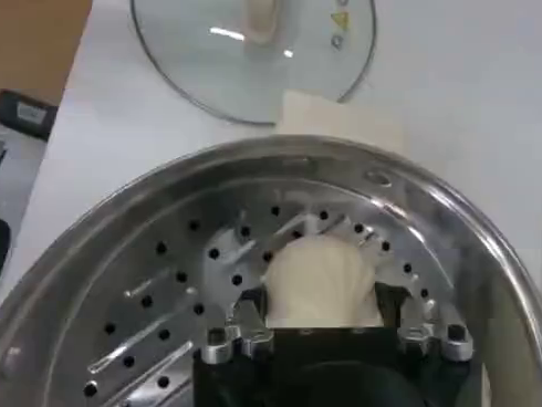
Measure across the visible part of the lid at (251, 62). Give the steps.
Actual size ~ 24.8 cm
Edge pixels: (153, 62), (369, 62)
Size in the image = 369 - 153 = 216 px
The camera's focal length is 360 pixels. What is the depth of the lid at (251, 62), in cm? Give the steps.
Distance from the camera = focal length * actual size / size in the image = 360 * 24.8 / 216 = 41.3 cm
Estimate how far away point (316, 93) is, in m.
0.417
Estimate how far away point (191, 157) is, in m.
0.173
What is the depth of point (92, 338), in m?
0.212
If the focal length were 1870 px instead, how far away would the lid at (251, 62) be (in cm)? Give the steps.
Distance from the camera = focal length * actual size / size in the image = 1870 * 24.8 / 216 = 214.7 cm
